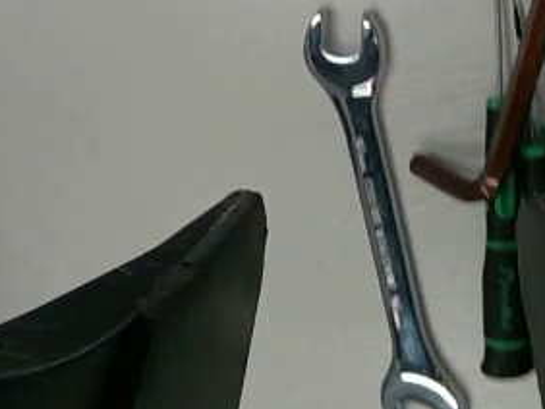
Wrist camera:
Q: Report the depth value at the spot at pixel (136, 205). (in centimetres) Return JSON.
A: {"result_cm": 36.1}
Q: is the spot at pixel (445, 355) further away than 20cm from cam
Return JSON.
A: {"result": true}
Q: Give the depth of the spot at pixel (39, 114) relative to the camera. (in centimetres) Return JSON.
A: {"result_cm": 38.2}
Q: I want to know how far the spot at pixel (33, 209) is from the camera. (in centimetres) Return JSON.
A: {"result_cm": 40.4}
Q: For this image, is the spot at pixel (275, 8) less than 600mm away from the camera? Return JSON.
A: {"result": true}
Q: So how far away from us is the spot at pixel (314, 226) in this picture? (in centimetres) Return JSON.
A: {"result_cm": 30.6}
